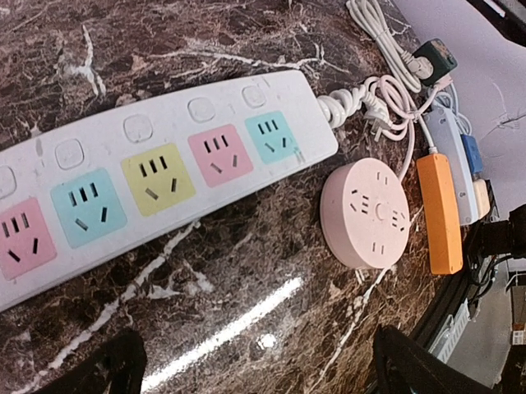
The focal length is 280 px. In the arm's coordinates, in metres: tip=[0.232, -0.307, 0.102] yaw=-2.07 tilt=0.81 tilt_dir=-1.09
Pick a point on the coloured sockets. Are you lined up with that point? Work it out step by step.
Coloured sockets: at (154, 171)
Where the gripper would land if lowered straight down: (191, 309)
Gap right in the picture ~ -0.031 m
Gap up in the picture ~ 0.080 m
Picture right, in the arm's axes = (cos(yaw), sin(yaw)) = (cos(-2.07), sin(-2.07)) = (-0.479, -0.878)
Picture up, in the arm's axes = (-sin(yaw), cos(yaw)) = (0.878, -0.479)
Move = gap right * picture right + gap up * picture up = -0.031 * (-0.479, -0.878) + 0.080 * (0.878, -0.479) = (0.085, -0.011) m
New position = tip + move = (0.232, -0.307) + (0.085, -0.011) = (0.317, -0.318) m
Length of the move = sqrt(0.085**2 + (-0.011)**2) = 0.086 m
Lined up (within 0.02 m)? 0.086 >= 0.02, so no
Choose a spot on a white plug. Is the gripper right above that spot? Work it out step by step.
White plug: at (377, 123)
Where the gripper would land if lowered straight down: (191, 309)
Gap right in the picture ~ 0.183 m
Gap up in the picture ~ 0.167 m
Picture right, in the arm's axes = (cos(yaw), sin(yaw)) = (cos(-2.07), sin(-2.07)) = (-0.479, -0.878)
Picture up, in the arm's axes = (-sin(yaw), cos(yaw)) = (0.878, -0.479)
Move = gap right * picture right + gap up * picture up = 0.183 * (-0.479, -0.878) + 0.167 * (0.878, -0.479) = (0.059, -0.241) m
New position = tip + move = (0.232, -0.307) + (0.059, -0.241) = (0.291, -0.548) m
Length of the move = sqrt(0.059**2 + (-0.241)**2) = 0.248 m
Lined up (within 0.02 m)? 0.248 >= 0.02, so no
